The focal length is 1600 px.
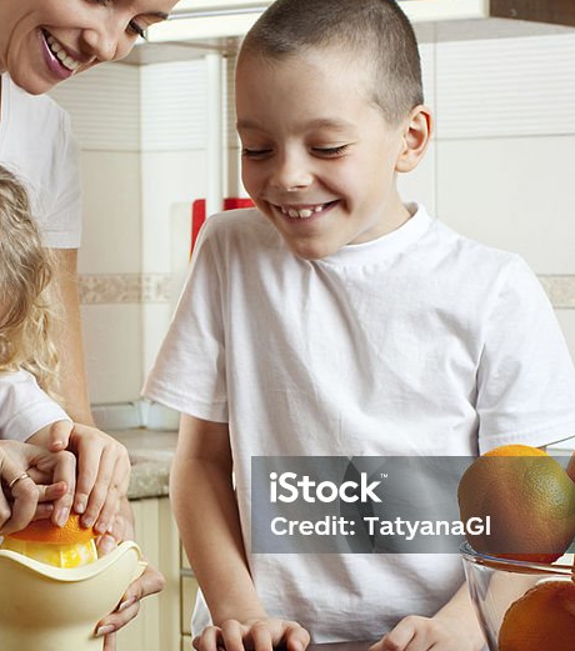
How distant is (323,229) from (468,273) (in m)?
0.15

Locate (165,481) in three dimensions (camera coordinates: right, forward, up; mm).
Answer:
(-203, 2655, -260)

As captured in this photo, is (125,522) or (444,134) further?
(444,134)

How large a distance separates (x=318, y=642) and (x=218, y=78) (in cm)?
188

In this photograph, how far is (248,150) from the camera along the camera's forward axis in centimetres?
148

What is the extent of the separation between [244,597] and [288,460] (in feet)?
0.50

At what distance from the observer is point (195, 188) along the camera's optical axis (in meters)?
3.24

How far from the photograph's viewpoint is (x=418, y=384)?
150 cm

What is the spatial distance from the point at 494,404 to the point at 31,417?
421mm

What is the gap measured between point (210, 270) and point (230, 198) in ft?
5.10

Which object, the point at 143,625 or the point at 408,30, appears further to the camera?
the point at 143,625

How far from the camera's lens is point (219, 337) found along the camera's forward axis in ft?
5.21

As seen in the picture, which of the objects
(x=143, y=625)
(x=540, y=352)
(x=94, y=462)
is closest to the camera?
(x=94, y=462)

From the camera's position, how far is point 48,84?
1.38 metres

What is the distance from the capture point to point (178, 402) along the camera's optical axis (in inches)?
61.5

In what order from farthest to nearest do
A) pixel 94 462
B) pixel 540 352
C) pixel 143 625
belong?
1. pixel 143 625
2. pixel 540 352
3. pixel 94 462

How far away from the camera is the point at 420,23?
258 cm

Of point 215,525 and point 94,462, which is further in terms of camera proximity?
point 215,525

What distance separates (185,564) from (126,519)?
4.72 feet

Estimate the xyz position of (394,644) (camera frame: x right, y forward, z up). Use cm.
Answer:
(8, 118, -23)

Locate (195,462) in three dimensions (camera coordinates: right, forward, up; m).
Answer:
(-0.09, 1.57, -0.14)

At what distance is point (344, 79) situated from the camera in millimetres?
1457

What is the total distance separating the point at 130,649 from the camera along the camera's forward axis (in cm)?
261
